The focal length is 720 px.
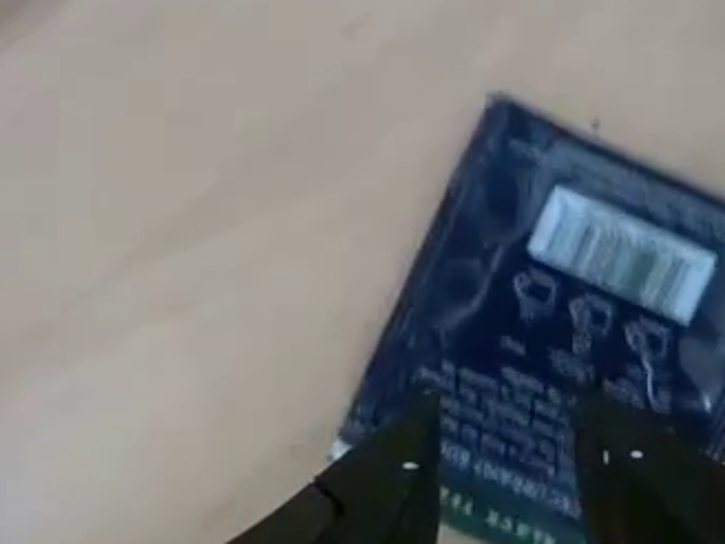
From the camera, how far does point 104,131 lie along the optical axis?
13.3 cm

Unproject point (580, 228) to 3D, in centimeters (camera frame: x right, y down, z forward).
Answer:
(3.7, -0.7, 12.0)

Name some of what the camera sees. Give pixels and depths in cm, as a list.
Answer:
- dark sachet (589,317): 11.9 cm

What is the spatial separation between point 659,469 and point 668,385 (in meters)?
0.05

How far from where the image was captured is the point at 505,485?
0.399 feet

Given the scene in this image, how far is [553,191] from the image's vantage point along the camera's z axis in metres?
0.12

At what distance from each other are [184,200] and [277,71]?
2.8cm

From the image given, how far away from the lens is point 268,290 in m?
0.13

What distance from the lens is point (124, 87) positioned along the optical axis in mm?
133

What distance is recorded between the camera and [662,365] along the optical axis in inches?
4.62

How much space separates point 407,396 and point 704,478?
5.9cm

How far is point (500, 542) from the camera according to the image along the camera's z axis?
0.12m

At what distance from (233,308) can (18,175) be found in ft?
0.15

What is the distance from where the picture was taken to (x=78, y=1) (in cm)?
13.4

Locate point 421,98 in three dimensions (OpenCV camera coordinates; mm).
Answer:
(10, -30, 125)
